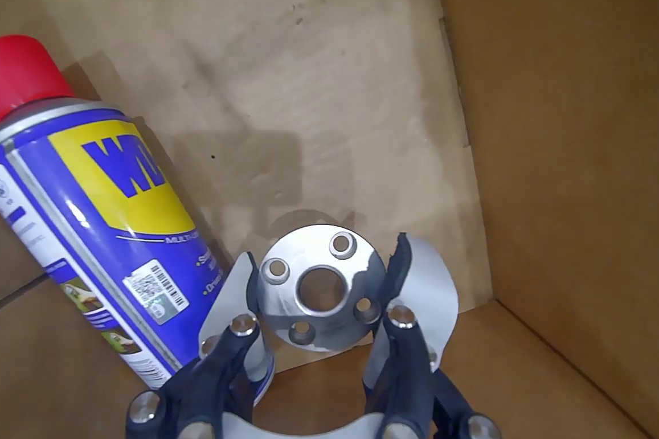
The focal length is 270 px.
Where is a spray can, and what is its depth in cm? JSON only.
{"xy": [70, 173], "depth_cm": 9.1}
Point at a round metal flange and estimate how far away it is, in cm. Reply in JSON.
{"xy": [303, 269], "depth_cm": 10.7}
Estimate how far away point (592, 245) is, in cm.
9.7
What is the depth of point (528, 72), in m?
0.09
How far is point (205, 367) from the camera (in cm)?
7.5
